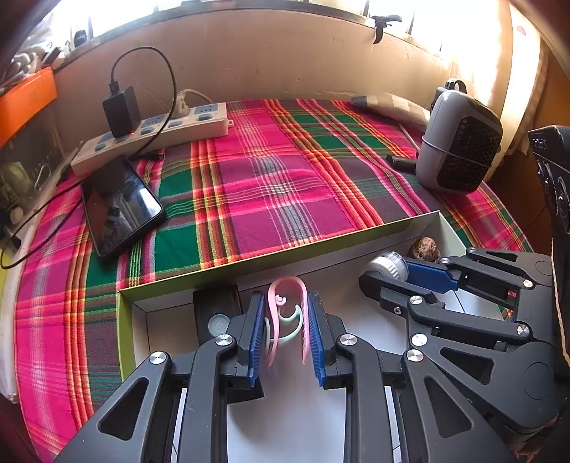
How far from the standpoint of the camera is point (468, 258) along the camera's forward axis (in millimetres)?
111

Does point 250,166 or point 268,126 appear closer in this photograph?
point 250,166

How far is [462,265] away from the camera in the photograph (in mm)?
105

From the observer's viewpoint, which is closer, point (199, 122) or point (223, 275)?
point (223, 275)

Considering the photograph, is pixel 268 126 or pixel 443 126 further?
pixel 268 126

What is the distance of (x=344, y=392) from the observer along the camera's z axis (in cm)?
10.5

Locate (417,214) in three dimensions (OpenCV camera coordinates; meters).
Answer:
(0.138, -0.029, 0.198)

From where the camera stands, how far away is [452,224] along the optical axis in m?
0.197

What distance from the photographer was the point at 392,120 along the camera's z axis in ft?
1.144

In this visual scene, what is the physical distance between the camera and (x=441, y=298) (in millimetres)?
143

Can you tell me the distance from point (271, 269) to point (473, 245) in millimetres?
229

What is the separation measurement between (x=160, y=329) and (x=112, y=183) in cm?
17.7

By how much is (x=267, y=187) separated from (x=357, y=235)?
10.0 centimetres

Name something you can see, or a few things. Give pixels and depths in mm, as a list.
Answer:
- pink clip (288, 303): 125 mm
- phone (120, 210): 161 mm
- shallow box (249, 265): 118 mm

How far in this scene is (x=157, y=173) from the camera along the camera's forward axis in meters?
0.206

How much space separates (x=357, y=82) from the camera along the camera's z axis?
1.254 feet

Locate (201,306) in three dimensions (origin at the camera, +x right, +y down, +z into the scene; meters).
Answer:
(-0.046, 0.035, 0.110)

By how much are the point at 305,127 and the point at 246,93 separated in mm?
180
